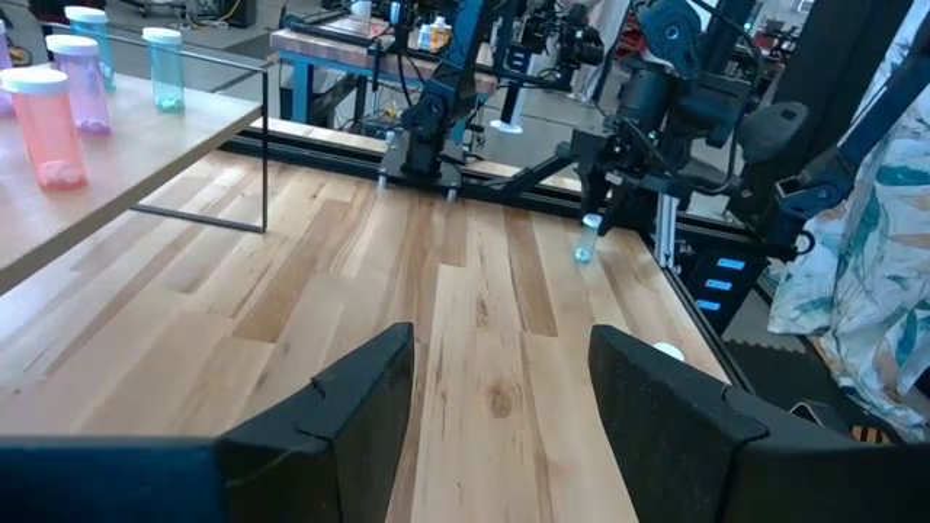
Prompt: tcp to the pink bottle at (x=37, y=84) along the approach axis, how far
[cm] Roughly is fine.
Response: 17 centimeters

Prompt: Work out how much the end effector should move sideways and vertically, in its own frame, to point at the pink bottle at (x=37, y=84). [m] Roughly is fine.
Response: left by 0.24 meters / up by 0.06 meters

